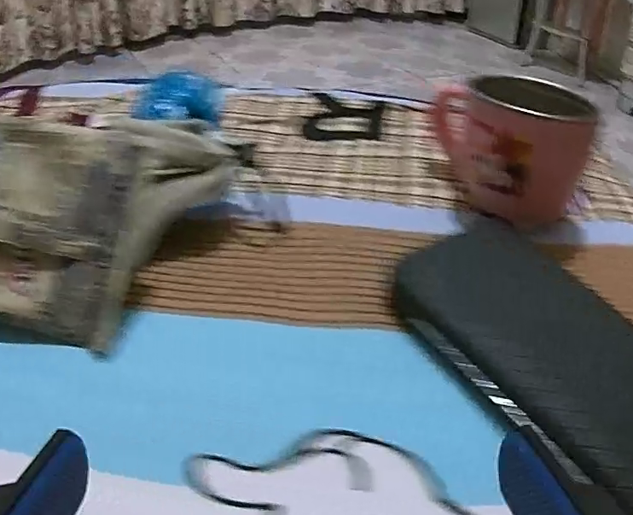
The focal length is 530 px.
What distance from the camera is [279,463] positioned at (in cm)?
16.7

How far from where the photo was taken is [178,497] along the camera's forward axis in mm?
153

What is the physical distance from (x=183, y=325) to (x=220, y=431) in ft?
0.182

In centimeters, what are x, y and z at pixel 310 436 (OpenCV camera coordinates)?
(-0.2, 6.2, 17.6)

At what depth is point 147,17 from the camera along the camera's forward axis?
209.1cm

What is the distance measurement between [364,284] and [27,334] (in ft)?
0.505

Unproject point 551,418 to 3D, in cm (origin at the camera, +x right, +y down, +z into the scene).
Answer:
(8.3, 5.6, 16.6)

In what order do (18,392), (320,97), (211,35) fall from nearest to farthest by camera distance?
(18,392), (320,97), (211,35)

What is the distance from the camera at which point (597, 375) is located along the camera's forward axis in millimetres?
179

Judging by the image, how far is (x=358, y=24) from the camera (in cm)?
256.4

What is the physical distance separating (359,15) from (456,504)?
115.59 inches

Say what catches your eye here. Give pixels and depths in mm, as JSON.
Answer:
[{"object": "black flat case", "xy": [560, 359], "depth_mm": 186}, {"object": "pink mug", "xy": [519, 155], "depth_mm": 247}]

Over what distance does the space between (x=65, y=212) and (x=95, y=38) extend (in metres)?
2.226

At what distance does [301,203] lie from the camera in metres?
0.291

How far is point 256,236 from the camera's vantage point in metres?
0.267

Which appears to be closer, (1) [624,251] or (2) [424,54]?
(1) [624,251]

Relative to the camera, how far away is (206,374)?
0.196m

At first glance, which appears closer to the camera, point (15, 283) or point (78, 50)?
point (15, 283)
